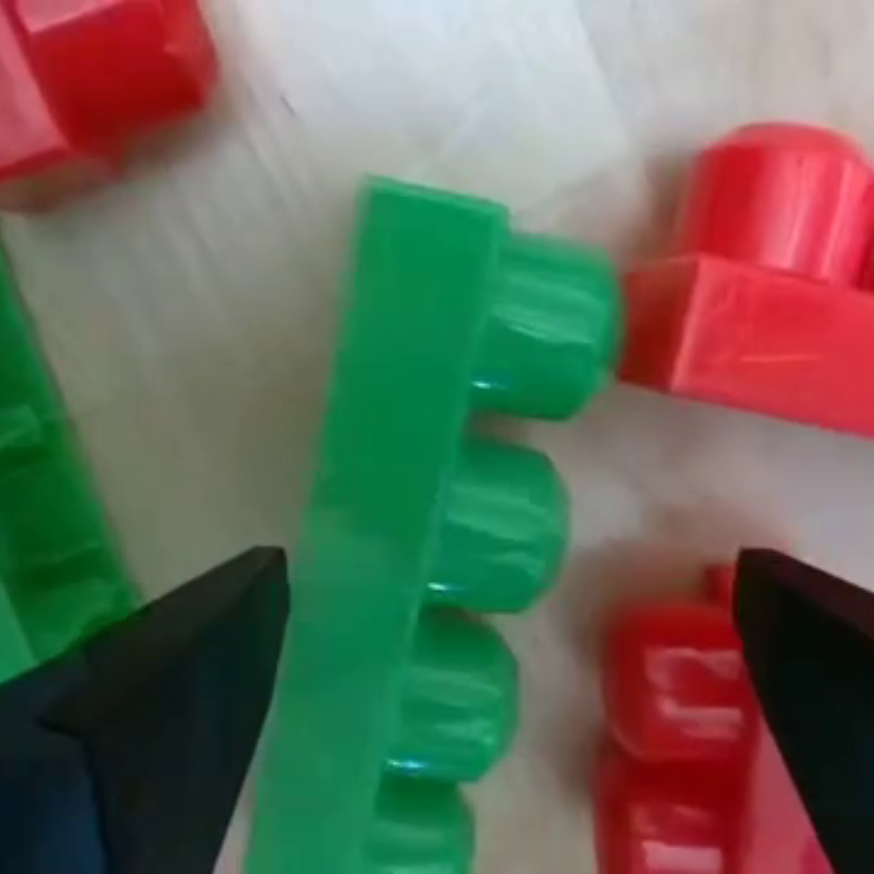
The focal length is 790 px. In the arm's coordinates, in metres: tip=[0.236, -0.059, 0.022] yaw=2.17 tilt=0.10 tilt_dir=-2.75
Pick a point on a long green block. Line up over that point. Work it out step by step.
Long green block: pixel (433, 535)
Spot straight below the gripper: (508, 556)
Error right in the picture ≈ -0.010 m
Error up in the picture ≈ 0.006 m
Picture right, in the arm's axes = (cos(yaw), sin(yaw)) = (cos(2.17), sin(2.17)) = (-0.564, 0.826)
Picture up, in the arm's axes = (-sin(yaw), cos(yaw)) = (-0.826, -0.564)
Move = error right × picture right + error up × picture up = -0.010 × (-0.564, 0.826) + 0.006 × (-0.826, -0.564) = (0.001, -0.012) m
Target = tip + move = (0.236, -0.059) + (0.001, -0.012) = (0.237, -0.071) m
Length of the move = √(0.001² + (-0.012)²) = 0.012 m
Lined up before the move (within 0.02 m)? 0.012 < 0.02, so yes
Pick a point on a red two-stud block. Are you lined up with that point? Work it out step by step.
Red two-stud block: pixel (870, 316)
Spot straight below the gripper: (508, 556)
Error right in the picture ≈ 0.049 m
Error up in the picture ≈ 0.035 m
Picture right, in the arm's axes = (cos(yaw), sin(yaw)) = (cos(2.17), sin(2.17)) = (-0.564, 0.826)
Picture up, in the arm's axes = (-sin(yaw), cos(yaw)) = (-0.826, -0.564)
Move = error right × picture right + error up × picture up = 0.049 × (-0.564, 0.826) + 0.035 × (-0.826, -0.564) = (-0.057, 0.021) m
Target = tip + move = (0.236, -0.059) + (-0.057, 0.021) = (0.179, -0.038) m
Length of the move = √((-0.057)² + 0.021²) = 0.061 m
Lined up (within 0.02 m)? 0.061 ≥ 0.02, so no
